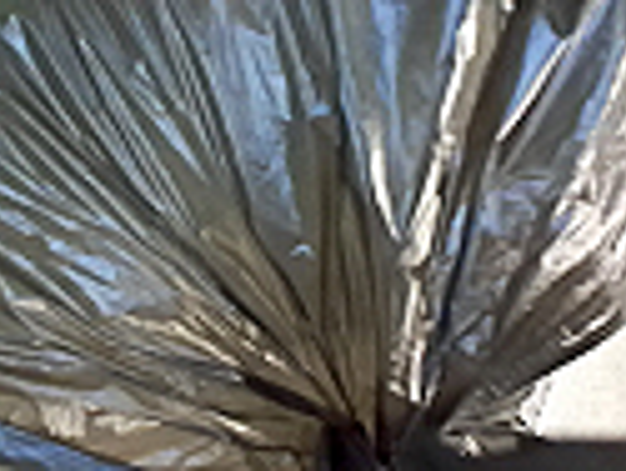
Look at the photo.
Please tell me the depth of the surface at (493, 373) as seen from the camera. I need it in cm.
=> Maybe 14.0 cm.
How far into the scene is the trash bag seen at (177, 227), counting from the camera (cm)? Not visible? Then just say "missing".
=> Looks like 13.8 cm.
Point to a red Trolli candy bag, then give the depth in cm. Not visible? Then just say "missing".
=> missing
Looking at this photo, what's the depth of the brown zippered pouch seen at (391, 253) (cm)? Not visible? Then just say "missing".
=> missing
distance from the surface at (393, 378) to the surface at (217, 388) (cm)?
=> It comes to 5.0 cm.
